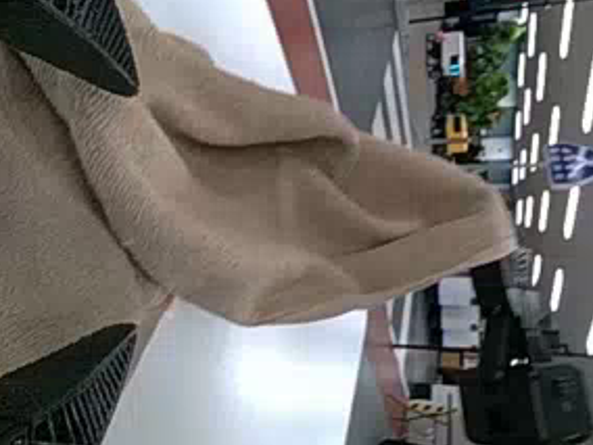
Depth estimate for the spot at (x=51, y=280), please. Answer: Somewhere near 0.255 metres.
Depth estimate for the spot at (x=326, y=88), please. Answer: Somewhere near 3.296 metres.
Depth estimate for the spot at (x=80, y=159), please. Answer: Somewhere near 0.266 metres.
Depth estimate for the spot at (x=195, y=377), please. Answer: Somewhere near 0.378 metres.
Depth estimate for the spot at (x=406, y=370), please. Answer: Somewhere near 6.773 metres.
Depth estimate for the spot at (x=330, y=13), please. Answer: Somewhere near 3.378 metres.
Camera distance of the spot at (x=19, y=69)? Answer: Depth: 0.238 metres.
What's the distance between the spot at (x=195, y=377) and the spot at (x=80, y=159)? Answer: The distance is about 0.202 metres.
